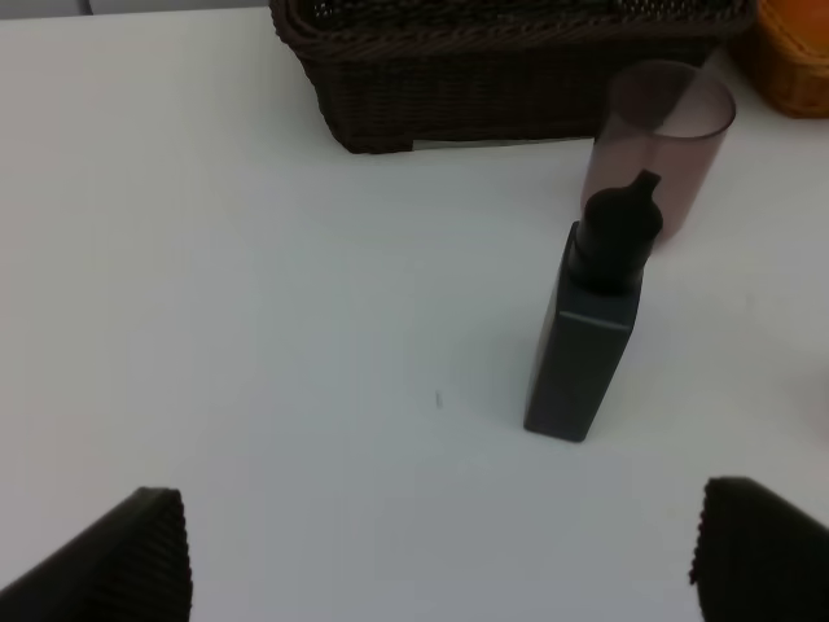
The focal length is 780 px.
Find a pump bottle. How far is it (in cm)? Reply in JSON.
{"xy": [590, 337], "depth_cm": 33.4}
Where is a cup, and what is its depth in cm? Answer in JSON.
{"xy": [654, 144], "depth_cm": 42.4}
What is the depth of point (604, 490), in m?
0.40
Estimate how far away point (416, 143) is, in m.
0.53
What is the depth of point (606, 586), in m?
0.37
